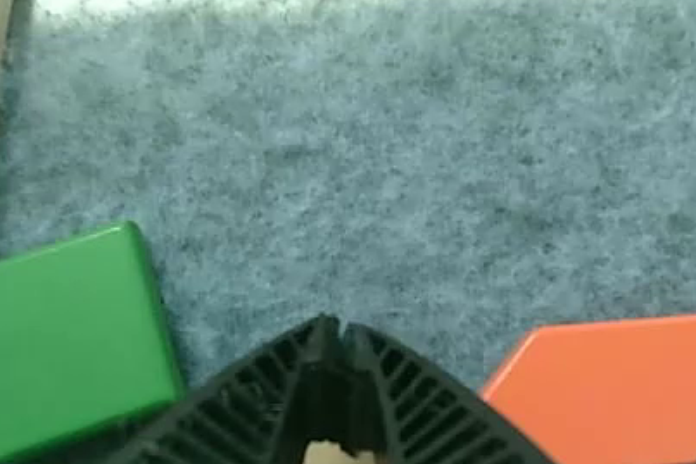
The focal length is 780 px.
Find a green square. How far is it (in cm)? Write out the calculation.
Position in the image: (64, 338)
Edge pixels: (31, 250), (90, 436)
Apparent span = √((90 − 31)² + (436 − 250)²) = 195 px
Real span ≈ 3.5 cm
Depth = focal length × real span ÷ apparent span = 780 × 3.5 ÷ 195 = 14.0 cm
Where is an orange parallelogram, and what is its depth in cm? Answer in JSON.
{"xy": [641, 383], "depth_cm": 13.4}
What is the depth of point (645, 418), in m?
0.13
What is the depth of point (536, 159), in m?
0.15
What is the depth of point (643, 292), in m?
0.15
